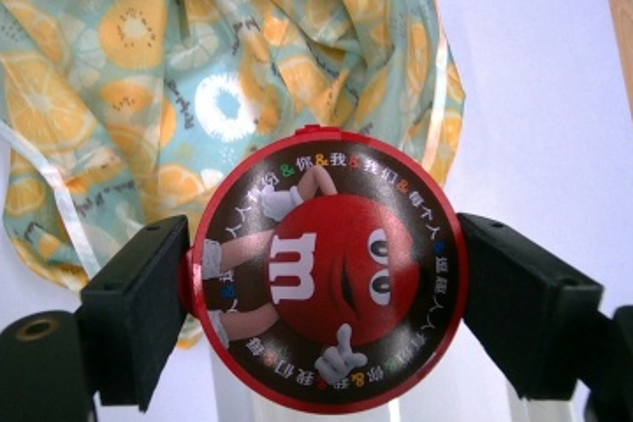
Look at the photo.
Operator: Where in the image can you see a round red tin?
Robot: (326, 283)
